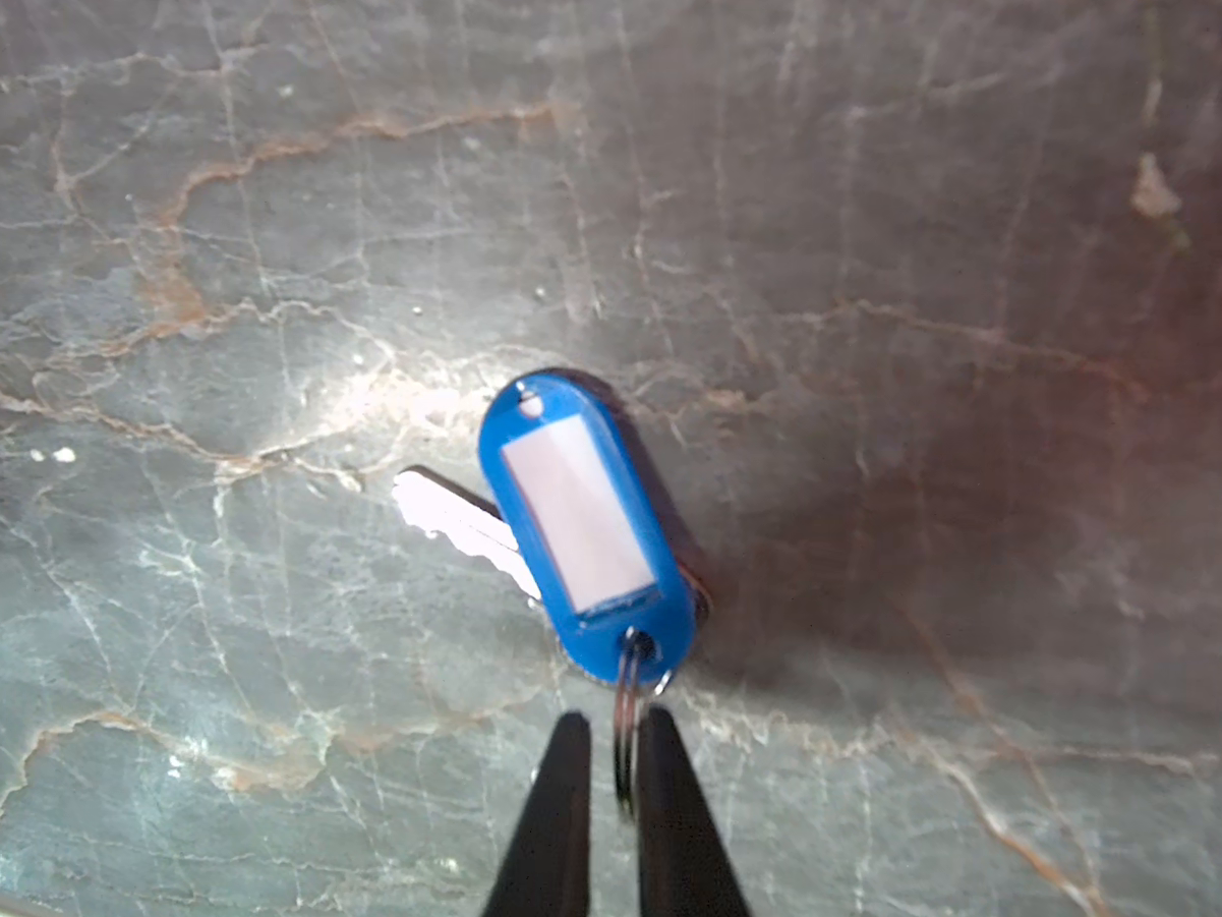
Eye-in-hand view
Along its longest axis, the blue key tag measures 5 cm.
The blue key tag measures 2 cm across.
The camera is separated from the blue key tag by 10 cm.
